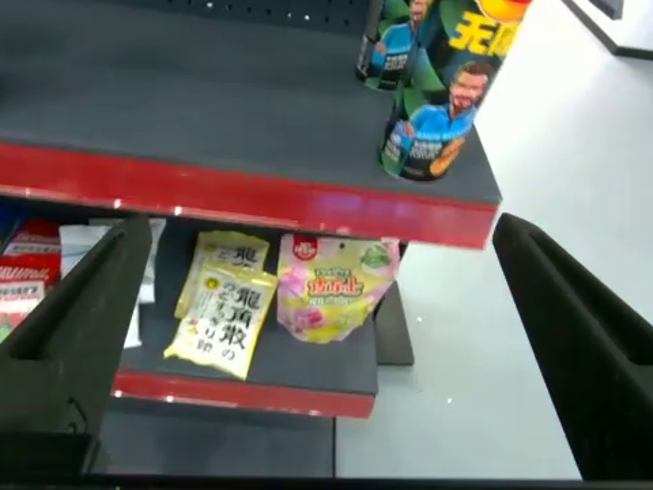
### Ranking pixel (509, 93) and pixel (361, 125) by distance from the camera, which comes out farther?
pixel (509, 93)

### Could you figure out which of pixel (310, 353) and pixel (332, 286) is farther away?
pixel (310, 353)

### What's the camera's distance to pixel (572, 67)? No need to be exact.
286 cm

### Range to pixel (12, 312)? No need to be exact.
64 cm

